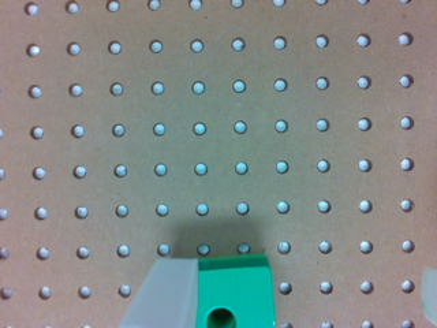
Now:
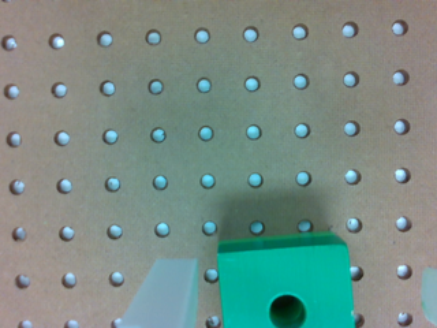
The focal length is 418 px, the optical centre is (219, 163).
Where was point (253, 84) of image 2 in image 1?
[200, 128]
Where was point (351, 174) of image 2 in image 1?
[282, 205]
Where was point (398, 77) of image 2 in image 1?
[320, 124]
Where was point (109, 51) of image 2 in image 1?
[79, 100]
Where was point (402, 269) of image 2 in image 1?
[325, 285]
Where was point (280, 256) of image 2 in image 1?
[215, 276]
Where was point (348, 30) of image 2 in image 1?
[280, 84]
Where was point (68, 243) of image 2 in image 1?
[44, 262]
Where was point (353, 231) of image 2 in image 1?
[283, 253]
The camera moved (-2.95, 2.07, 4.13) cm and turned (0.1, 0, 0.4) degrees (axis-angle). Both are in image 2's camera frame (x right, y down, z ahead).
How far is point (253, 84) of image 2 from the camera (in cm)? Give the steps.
In image 1: (200, 128)
Lens distortion: small
Without the rotation = (200, 128) rotated by (-0.1, 0, -0.4) degrees = (200, 129)
Disparity in x = 200 − 253 = -53 px
Pixels from centre = 200 − 219 = -19 px
Depth = (focal length × move right − pixels from centre × move ahead) ÷ disparity = (418 × (-2.95) − (-19) × 4.13) ÷ (-53) = (-1233.1 − (-78.47)) ÷ (-53) = -1154.63 ÷ (-53) = 21.8 cm
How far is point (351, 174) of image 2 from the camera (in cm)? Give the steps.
In image 1: (282, 205)
Lens distortion: small
Without the rotation = (282, 205) rotated by (-0.1, 0, -0.4) degrees = (282, 205)
Disparity in x = 282 − 351 = -69 px
Pixels from centre = 282 − 219 = 63 px
Depth = (focal length × move right − pixels from centre × move ahead) ÷ disparity = (418 × (-2.95) − 63 × 4.13) ÷ (-69) = (-1233.1 − 260.19) ÷ (-69) = -1493.29 ÷ (-69) = 21.6 cm
